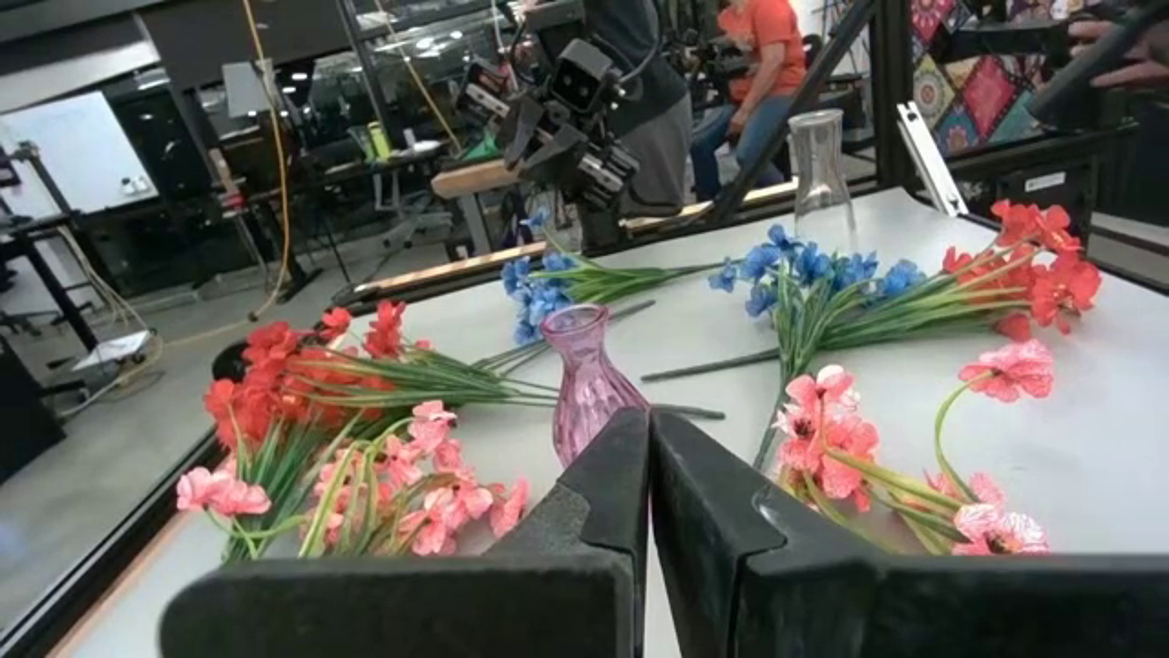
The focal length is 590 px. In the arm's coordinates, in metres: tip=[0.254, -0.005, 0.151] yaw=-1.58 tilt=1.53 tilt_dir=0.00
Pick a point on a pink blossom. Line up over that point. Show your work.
Pink blossom: pixel (1012, 368)
Where the gripper would land: below the picture
Offset right in the picture: about 0.168 m
Offset up in the picture: about 0.154 m
Picture right, in the arm's axes = (cos(yaw), sin(yaw)) = (cos(-1.58), sin(-1.58)) = (-0.009, -1.000)
Picture up, in the arm's axes = (-sin(yaw), cos(yaw)) = (1.000, -0.009)
Move = offset right * picture right + offset up * picture up = 0.168 * (-0.009, -1.000) + 0.154 * (1.000, -0.009) = (0.152, -0.169) m
New position = tip + move = (0.254, -0.005) + (0.152, -0.169) = (0.406, -0.174) m
Distance to move = sqrt(0.152^2 + (-0.169)^2) = 0.227 m
Lined up already (within 0.02 m)? 0.227 >= 0.02, so no
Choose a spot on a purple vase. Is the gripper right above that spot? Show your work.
Purple vase: pixel (598, 392)
Where the gripper would land: below the picture
Offset right in the picture: about -0.028 m
Offset up in the picture: about 0.191 m
Picture right, in the arm's axes = (cos(yaw), sin(yaw)) = (cos(-1.58), sin(-1.58)) = (-0.009, -1.000)
Picture up, in the arm's axes = (-sin(yaw), cos(yaw)) = (1.000, -0.009)
Move = offset right * picture right + offset up * picture up = -0.028 * (-0.009, -1.000) + 0.191 * (1.000, -0.009) = (0.191, 0.026) m
New position = tip + move = (0.254, -0.005) + (0.191, 0.026) = (0.445, 0.021) m
Distance to move = sqrt(0.191^2 + 0.026^2) = 0.193 m
Lined up (within 0.02 m)? 0.193 >= 0.02, so no
